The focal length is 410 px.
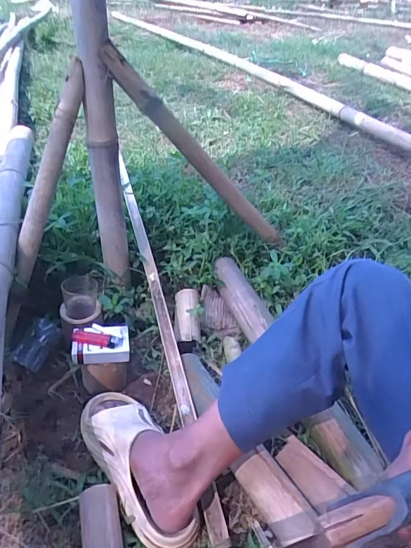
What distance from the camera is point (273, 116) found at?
172.7 cm

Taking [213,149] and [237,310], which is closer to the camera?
[237,310]

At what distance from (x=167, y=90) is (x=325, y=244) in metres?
1.427

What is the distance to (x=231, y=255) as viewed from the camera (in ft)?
3.341

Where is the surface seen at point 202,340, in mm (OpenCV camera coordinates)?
(-7, 136, 835)

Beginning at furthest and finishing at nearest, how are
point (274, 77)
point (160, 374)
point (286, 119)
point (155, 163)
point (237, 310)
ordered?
point (274, 77)
point (286, 119)
point (155, 163)
point (237, 310)
point (160, 374)

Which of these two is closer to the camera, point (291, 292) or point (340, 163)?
point (291, 292)

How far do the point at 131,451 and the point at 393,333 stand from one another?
15.41 inches

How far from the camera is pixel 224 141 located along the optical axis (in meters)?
1.552

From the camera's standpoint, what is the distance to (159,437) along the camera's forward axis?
0.586m

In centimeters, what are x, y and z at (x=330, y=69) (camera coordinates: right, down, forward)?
(71.9, -117.6, 233.5)

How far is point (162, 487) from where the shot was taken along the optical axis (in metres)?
0.546

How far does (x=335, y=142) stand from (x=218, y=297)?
97.3 cm

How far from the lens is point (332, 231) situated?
110.0 centimetres

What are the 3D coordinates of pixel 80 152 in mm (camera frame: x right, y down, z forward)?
(-391, -380, 1266)

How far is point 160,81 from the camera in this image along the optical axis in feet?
7.000

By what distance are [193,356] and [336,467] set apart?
0.308m

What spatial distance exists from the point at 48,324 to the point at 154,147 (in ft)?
2.808

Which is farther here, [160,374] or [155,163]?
[155,163]

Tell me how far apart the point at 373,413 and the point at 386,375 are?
46 millimetres

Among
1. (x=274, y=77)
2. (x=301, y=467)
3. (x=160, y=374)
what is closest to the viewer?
(x=301, y=467)

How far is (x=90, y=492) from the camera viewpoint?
569 millimetres

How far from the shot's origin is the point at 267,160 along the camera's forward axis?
1422 millimetres
